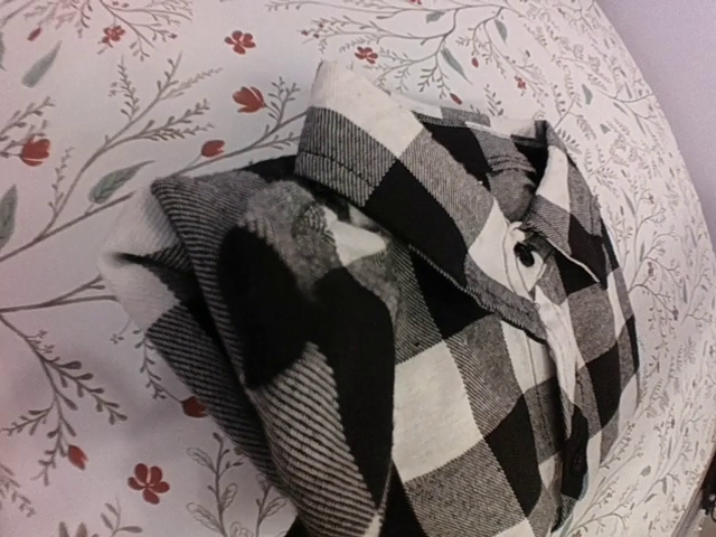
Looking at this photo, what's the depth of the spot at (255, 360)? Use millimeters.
63 mm, roughly.
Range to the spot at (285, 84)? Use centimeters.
It's about 17.8 cm away.
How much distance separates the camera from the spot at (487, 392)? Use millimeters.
Close to 112 mm.
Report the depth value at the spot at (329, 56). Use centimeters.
I'd estimate 19.2 cm.
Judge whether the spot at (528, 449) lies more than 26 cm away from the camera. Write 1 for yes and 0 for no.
0
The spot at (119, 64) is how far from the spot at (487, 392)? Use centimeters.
About 21.3 cm, straight-line.
